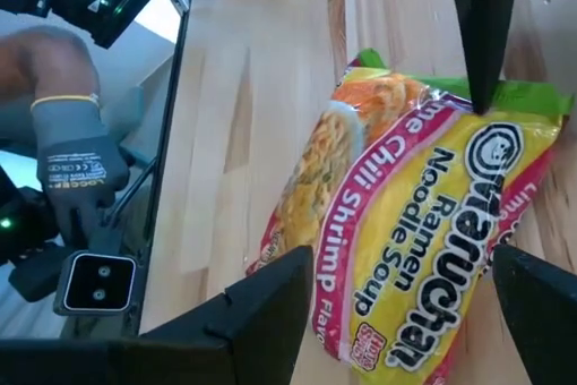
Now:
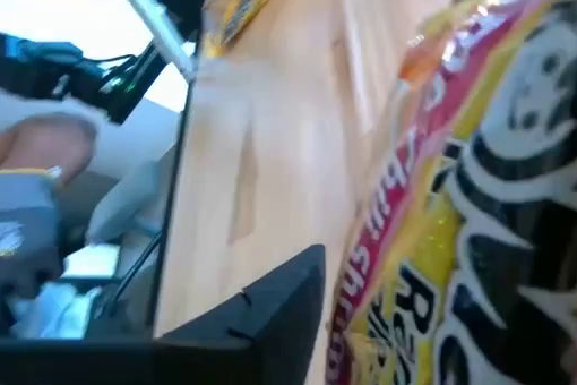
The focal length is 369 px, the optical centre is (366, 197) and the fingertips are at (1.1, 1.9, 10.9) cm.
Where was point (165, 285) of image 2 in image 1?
[164, 196]
